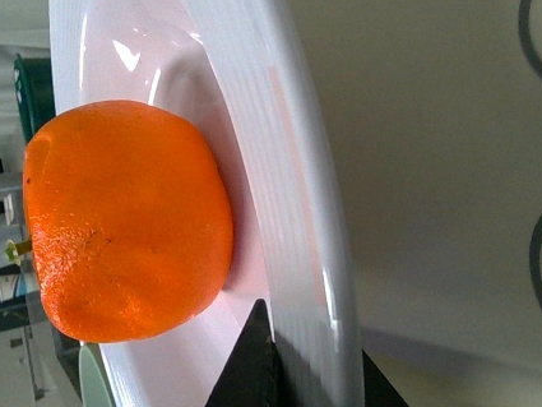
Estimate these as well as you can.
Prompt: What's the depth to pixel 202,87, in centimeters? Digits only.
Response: 16.2

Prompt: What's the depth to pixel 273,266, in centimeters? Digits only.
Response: 7.8

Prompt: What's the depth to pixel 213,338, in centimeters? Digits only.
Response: 18.4

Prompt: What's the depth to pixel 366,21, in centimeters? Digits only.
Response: 13.6

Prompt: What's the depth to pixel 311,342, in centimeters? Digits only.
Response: 6.9

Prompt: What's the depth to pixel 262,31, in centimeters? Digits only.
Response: 6.2

